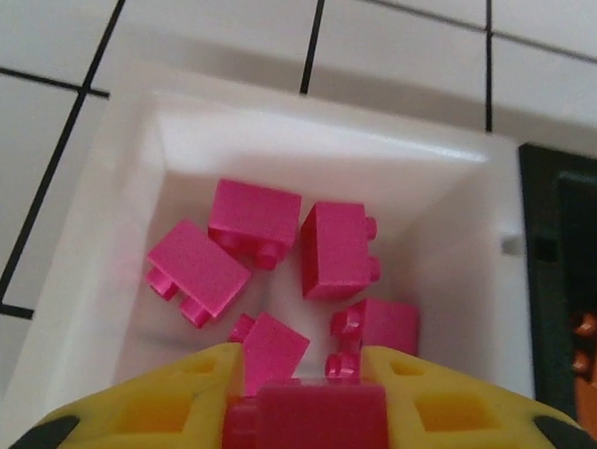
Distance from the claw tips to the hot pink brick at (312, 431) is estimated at 0.03 m.
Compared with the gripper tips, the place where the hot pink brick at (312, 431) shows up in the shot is lower.
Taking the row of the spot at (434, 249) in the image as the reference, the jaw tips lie below it.
